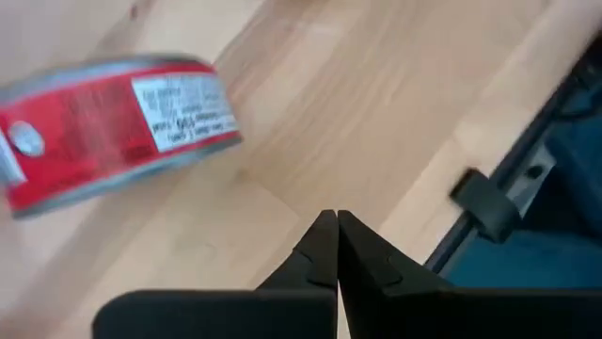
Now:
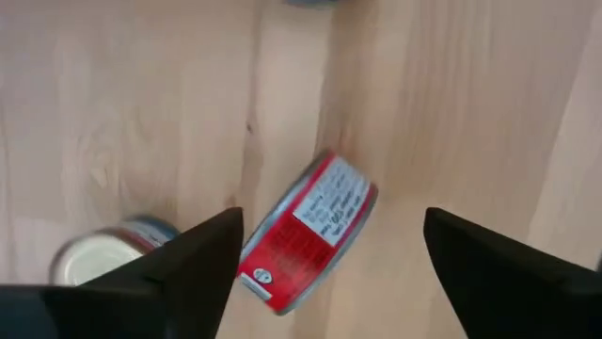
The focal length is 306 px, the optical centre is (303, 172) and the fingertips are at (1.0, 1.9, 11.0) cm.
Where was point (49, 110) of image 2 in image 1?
out of view
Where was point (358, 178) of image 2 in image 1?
[230, 114]
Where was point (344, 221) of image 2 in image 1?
[190, 134]
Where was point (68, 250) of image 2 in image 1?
out of view
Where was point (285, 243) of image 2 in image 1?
[94, 111]
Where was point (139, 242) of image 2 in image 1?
out of view
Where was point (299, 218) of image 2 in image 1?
[136, 94]
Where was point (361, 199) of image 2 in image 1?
[222, 129]
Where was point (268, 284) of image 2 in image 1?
[28, 156]
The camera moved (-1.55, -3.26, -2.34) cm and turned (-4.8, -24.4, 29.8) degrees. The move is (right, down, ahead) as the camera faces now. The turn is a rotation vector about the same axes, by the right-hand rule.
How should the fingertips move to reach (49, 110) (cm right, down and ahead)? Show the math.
Match in image 1: out of view, so can't triangulate
Depth ≈ 22.1 cm
Right of the camera ≈ -18.7 cm
Down from the camera ≈ -4.6 cm
Offset = (right, down, depth) - fingertips = (-18.7, -4.6, 22.1) - (1.0, 1.9, 11.0) = (-19.7, -6.5, 11.1) cm
Between the fingers? no
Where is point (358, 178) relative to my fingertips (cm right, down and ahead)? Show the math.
Match in image 1: (230, 114)
Lens distortion: small
With the camera's turn undone = (230, 114) rotated by (4.8, 24.4, -29.8) degrees = (331, 100)
Parallax in y = 100 - 178 = -78 px
Pixels from centre = 100 - 172 = -72 px
Depth = (focal length * move down - pixels from centre * move ahead) / parallax = (306 * (-3.26) - (-72) * (-2.34)) / (-78) = (-997.56 - 168.48) / (-78) = -1166.04 / (-78) = 14.9 cm
Right of the camera = (x - centre x) * depth / focal length = (358 - 303) * 14.9 / 306 = 2.7 cm
Down from the camera = (y - centre y) * depth / focal length = (178 - 172) * 14.9 / 306 = 0.3 cm
Offset = (right, down, depth) - fingertips = (2.7, 0.3, 14.9) - (1.0, 1.9, 11.0) = (1.7, -1.6, 3.9) cm
Between the fingers? no
